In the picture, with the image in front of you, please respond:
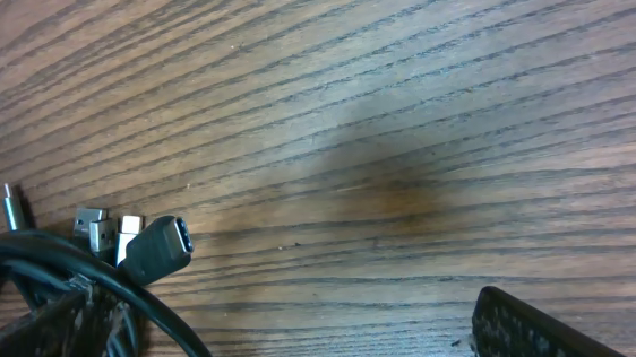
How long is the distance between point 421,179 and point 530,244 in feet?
0.138

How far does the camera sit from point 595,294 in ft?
0.416

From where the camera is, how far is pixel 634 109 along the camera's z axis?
0.121m

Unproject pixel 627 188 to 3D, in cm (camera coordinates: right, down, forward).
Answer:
(10.0, 0.3, 12.3)

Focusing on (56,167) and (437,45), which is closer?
(437,45)

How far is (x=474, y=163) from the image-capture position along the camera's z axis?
13.1 centimetres

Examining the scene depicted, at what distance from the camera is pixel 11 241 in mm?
139

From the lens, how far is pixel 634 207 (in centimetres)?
12.3

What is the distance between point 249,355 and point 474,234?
10.1 cm

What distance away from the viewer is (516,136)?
0.128 metres

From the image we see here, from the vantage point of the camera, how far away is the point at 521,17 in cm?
12.5

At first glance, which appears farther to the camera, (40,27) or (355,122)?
(40,27)

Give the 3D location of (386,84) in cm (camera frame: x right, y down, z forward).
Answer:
(2.5, -3.4, 13.5)

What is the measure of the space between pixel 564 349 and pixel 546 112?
85 millimetres

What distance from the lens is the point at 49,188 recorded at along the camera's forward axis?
0.165 m

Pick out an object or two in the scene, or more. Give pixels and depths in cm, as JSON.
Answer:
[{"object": "black plug", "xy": [156, 249], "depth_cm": 8.4}]

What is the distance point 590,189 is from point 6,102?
9.75 inches
